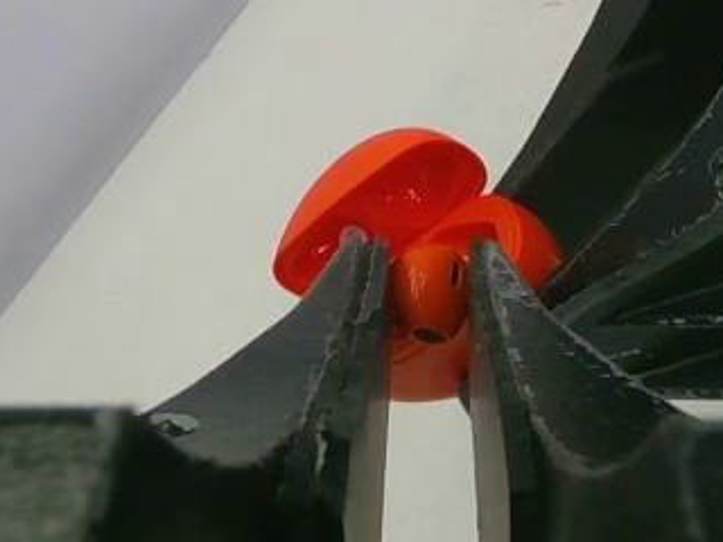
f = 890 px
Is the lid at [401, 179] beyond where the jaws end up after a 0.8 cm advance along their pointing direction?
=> Yes
